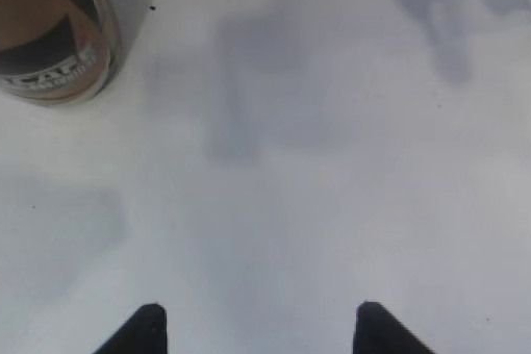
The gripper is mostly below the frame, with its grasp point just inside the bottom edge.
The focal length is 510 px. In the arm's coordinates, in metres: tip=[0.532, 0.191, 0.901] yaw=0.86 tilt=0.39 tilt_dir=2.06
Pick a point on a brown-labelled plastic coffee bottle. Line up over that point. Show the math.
Brown-labelled plastic coffee bottle: pixel (24, 34)
Going straight down, the gripper lands at: (219, 270)
Error right in the picture ≈ -0.062 m
Error up in the picture ≈ 0.078 m
Picture right, in the arm's axes = (cos(yaw), sin(yaw)) = (cos(0.86), sin(0.86)) = (0.652, 0.758)
Picture up, in the arm's axes = (-sin(yaw), cos(yaw)) = (-0.758, 0.652)
Move = error right * picture right + error up * picture up = -0.062 * (0.652, 0.758) + 0.078 * (-0.758, 0.652) = (-0.100, 0.004) m
New position = tip + move = (0.532, 0.191) + (-0.100, 0.004) = (0.432, 0.195) m
Distance to move = sqrt((-0.100)^2 + 0.004^2) = 0.100 m
Lined up to begin with (within 0.02 m)? 0.100 >= 0.02, so no
